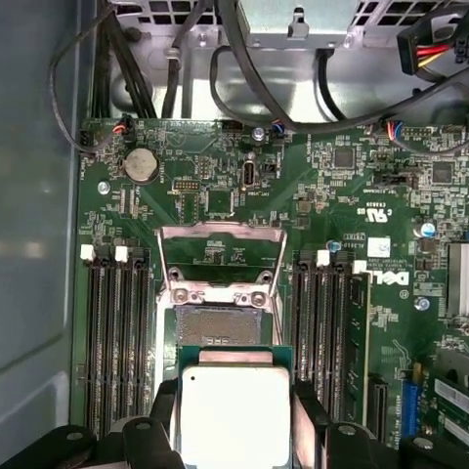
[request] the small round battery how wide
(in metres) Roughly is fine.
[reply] 0.02 m.
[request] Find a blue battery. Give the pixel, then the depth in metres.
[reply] I can't find the blue battery in this picture.
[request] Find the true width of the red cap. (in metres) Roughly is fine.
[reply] No red cap in view, so I can't say.
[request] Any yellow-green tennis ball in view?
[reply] No.
